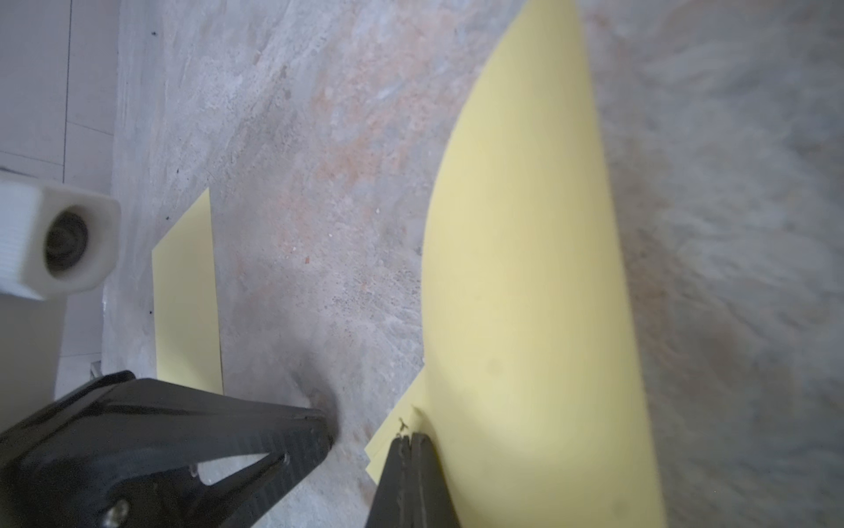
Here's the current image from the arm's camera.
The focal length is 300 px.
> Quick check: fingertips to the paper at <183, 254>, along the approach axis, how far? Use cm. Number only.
16.4
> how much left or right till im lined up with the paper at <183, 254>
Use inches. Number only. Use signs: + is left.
7.4
